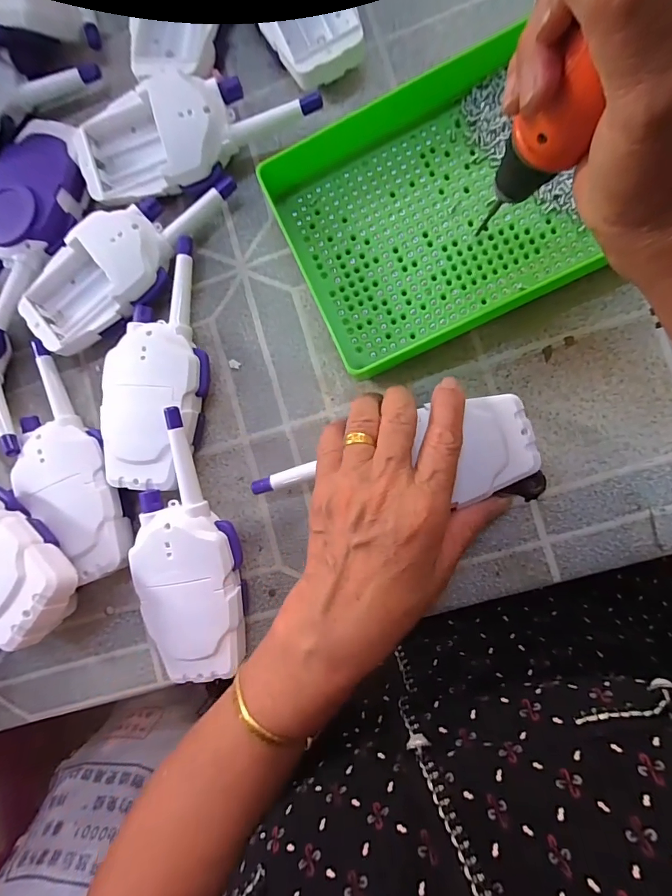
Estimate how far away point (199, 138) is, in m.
0.26
